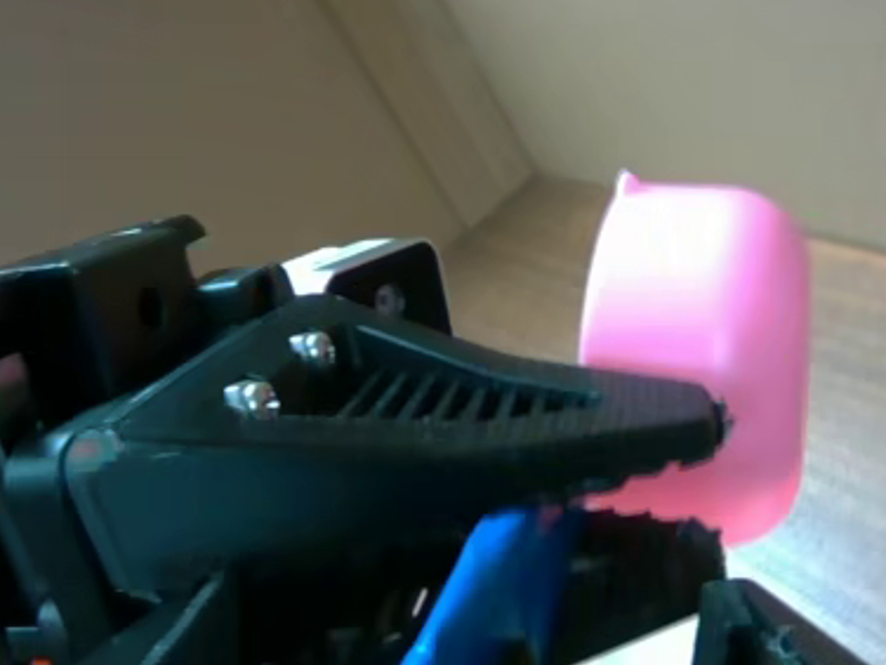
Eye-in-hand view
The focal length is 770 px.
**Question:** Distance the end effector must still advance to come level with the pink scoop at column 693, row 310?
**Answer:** 0.040 meters

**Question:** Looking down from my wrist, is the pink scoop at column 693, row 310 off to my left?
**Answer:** No

